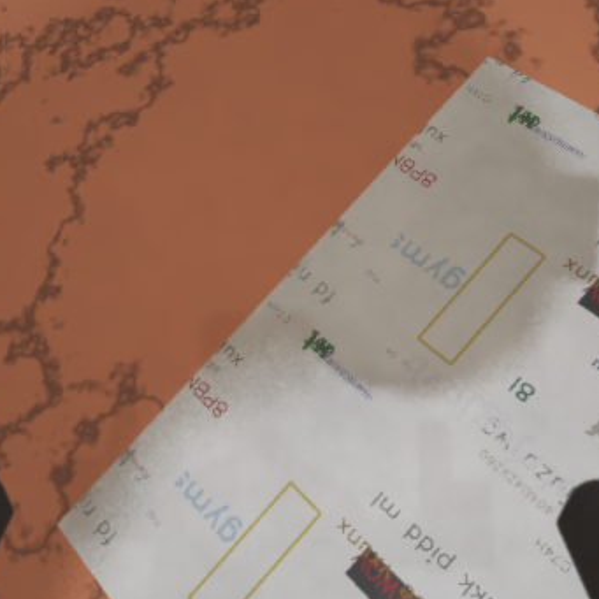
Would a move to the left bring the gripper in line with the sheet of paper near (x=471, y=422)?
no
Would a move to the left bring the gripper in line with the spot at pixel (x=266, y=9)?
yes
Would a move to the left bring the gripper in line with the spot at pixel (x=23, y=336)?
yes
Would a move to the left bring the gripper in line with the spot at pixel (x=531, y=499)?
no
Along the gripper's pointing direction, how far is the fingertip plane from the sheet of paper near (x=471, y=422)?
Close to 0.08 meters.
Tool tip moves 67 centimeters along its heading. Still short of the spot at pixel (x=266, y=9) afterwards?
no
